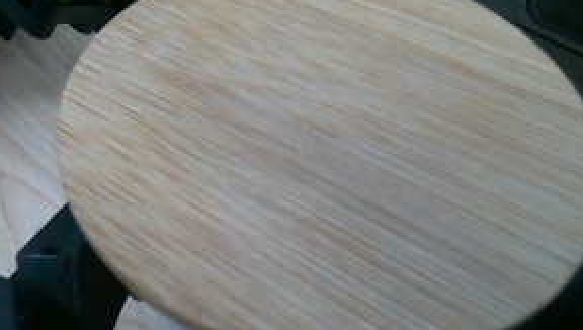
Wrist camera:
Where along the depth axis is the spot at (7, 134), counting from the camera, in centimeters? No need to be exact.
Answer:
About 16 centimeters from the camera.
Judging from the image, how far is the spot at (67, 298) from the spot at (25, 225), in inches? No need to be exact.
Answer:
About 4 inches.
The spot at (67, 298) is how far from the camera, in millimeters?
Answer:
65 millimeters, roughly.
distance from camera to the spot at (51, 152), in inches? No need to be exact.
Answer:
About 6 inches.
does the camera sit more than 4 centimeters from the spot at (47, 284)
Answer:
yes
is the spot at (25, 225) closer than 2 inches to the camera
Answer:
no
